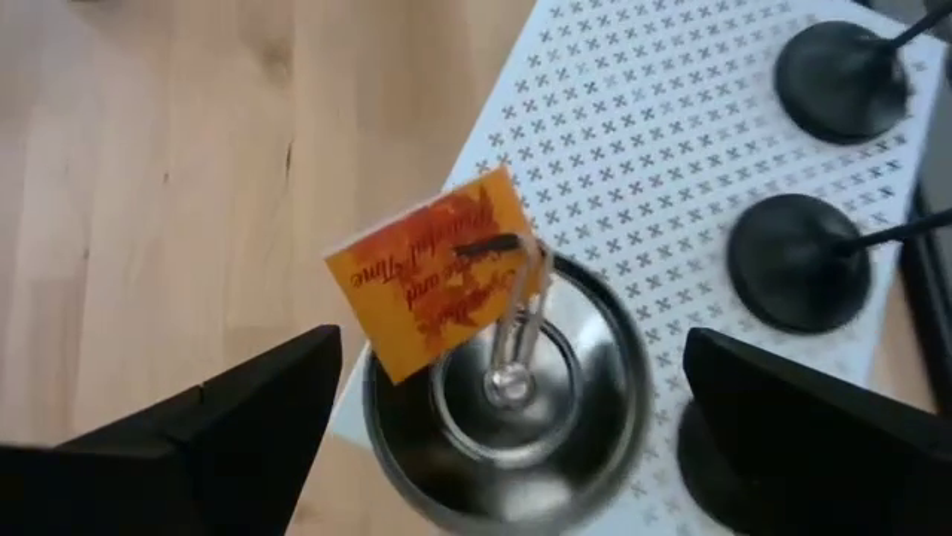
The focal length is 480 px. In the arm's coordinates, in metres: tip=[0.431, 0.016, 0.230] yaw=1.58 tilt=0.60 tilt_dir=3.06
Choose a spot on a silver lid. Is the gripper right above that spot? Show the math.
Silver lid: pixel (499, 378)
Where the gripper would land: (484, 364)
Offset right in the picture ~ 0.006 m
Offset up in the picture ~ -0.006 m
Picture right, in the arm's axes = (cos(yaw), sin(yaw)) = (cos(1.58), sin(1.58)) = (-0.009, 1.000)
Picture up, in the arm's axes = (-sin(yaw), cos(yaw)) = (-1.000, -0.009)
Move = offset right * picture right + offset up * picture up = 0.006 * (-0.009, 1.000) + (-0.006) * (-1.000, -0.009) = (0.006, 0.006) m
Target = tip + move = (0.431, 0.016) + (0.006, 0.006) = (0.437, 0.022) m
Length of the move = sqrt(0.006**2 + 0.006**2) = 0.008 m
Lined up (within 0.02 m)? 0.008 < 0.02, so yes
